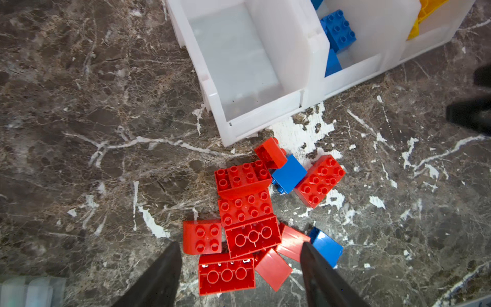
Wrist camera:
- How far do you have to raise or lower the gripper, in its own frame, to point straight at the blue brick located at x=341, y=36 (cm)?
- It's 11.5 centimeters up in the gripper's frame.
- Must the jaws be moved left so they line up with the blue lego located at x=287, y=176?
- No.
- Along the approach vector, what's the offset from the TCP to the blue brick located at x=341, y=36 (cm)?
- The blue brick located at x=341, y=36: 21.4 centimeters.
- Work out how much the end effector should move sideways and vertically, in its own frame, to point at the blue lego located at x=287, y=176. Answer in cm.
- It's 6.0 centimeters to the right and 3.5 centimeters down in the gripper's frame.
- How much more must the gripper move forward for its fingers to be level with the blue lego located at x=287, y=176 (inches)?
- Approximately 4.7 inches.
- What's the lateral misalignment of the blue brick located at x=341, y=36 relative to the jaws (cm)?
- That's 13.9 centimeters to the right.
